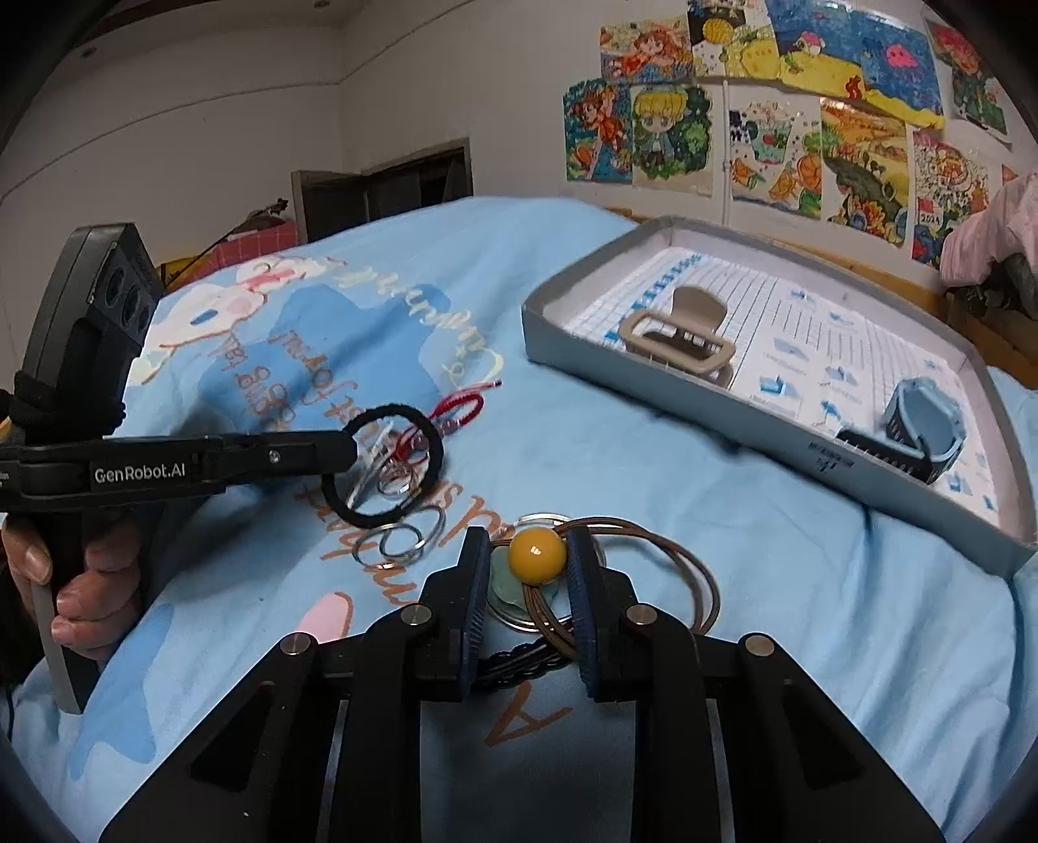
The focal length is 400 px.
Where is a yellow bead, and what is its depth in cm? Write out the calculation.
Pixel: (535, 551)
Endpoints: (537, 526), (537, 585)
Size in the image = 585 - 526 = 59 px
Actual size: about 1.6 cm
Depth = focal length * actual size / size in the image = 400 * 1.6 / 59 = 10.8 cm
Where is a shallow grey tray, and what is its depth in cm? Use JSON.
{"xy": [841, 466], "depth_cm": 13.2}
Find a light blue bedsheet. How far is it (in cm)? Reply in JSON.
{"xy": [401, 308], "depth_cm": 26.1}
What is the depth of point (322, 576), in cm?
11.8
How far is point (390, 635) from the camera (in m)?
0.066
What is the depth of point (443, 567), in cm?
12.4
